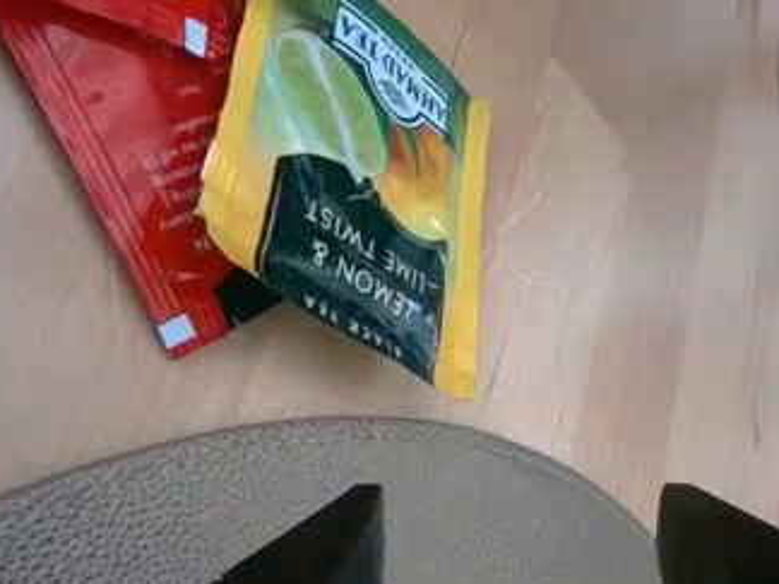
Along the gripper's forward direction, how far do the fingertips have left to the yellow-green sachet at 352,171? Roughly 4.6 centimeters ahead of the tips.
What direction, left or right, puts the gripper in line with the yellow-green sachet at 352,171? The answer is left.
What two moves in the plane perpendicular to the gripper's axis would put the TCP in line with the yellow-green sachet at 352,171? Shift 2.6 centimeters to the left and 4.4 centimeters up.
